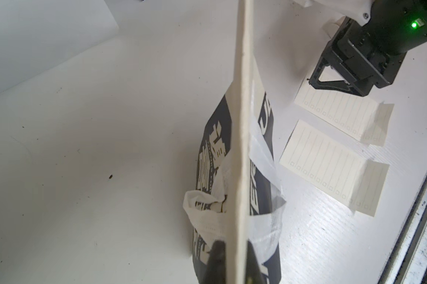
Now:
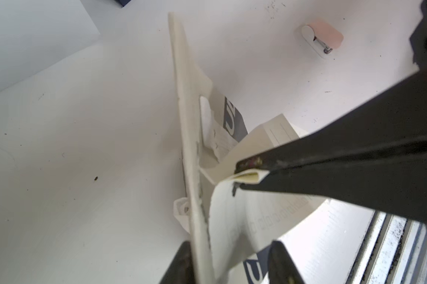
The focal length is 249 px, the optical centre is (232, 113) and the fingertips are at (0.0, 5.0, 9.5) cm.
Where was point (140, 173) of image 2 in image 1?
[153, 173]
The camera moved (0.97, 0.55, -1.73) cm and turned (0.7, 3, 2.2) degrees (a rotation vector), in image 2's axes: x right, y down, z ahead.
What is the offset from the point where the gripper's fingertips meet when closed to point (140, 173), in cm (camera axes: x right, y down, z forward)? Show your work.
Match in image 1: (153, 173)
Lens distortion: small
Without the rotation = (153, 173) rotated by (-0.7, -3, -2.2) degrees = (141, 181)
Shift in y = 181 - 173 = 8 px, too small to triangulate
Estimated depth ~ 32.6 cm
Right of the camera ~ -12.2 cm
Down from the camera ~ 7.4 cm
Offset = (right, down, depth) - fingertips = (-12.2, 7.4, 32.6) - (0.0, 5.0, 9.5) = (-12.2, 2.4, 23.1) cm
Between the fingers? no
